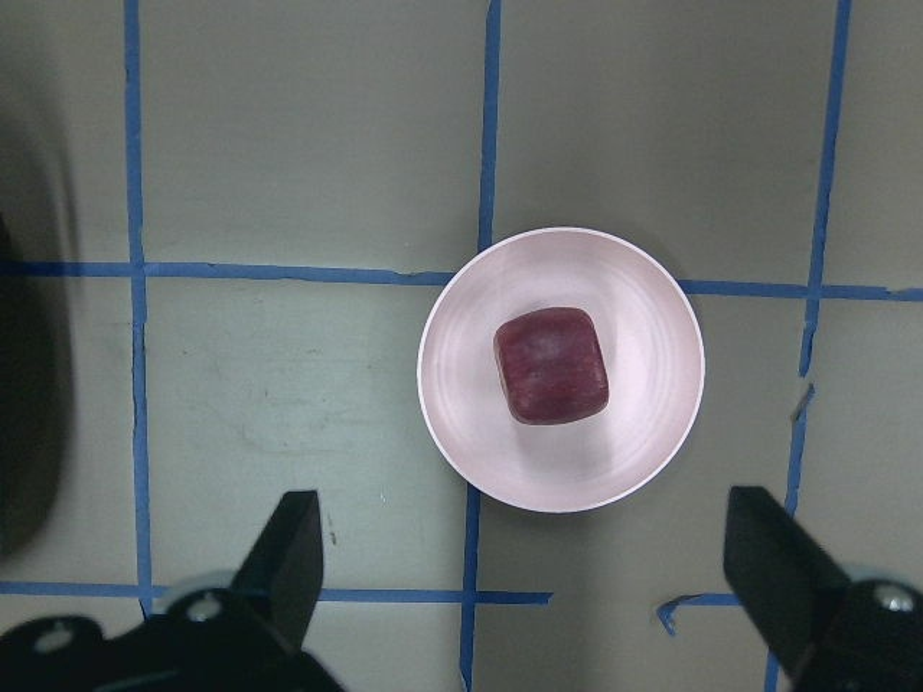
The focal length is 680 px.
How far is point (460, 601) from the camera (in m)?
0.503
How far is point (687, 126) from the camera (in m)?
0.461
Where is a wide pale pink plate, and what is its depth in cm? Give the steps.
Location: (581, 464)
Opposite edges: (459, 472), (663, 268)
Span in pixels = √((663 - 459)² + (472 - 268)²) = 288 px
Real span ≈ 19.4 cm
Depth = focal length × real span / span in pixels = 680 × 19.4 / 288 = 45.8 cm
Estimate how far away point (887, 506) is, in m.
0.508
